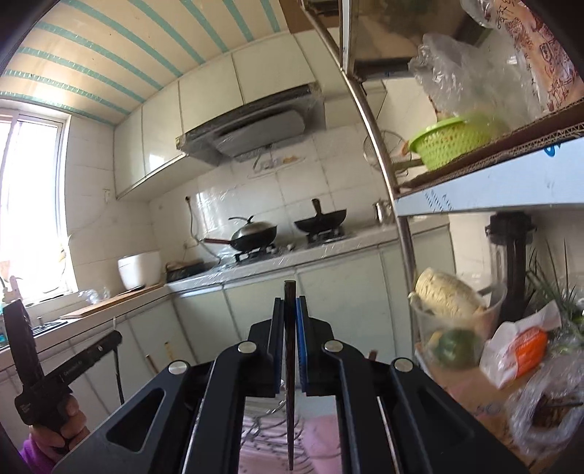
the range hood distance to camera ... 47.8in
the metal shelf rack seen at [369, 120] depth from viewpoint ... 18.6in
green basket pixel ... [449, 140]
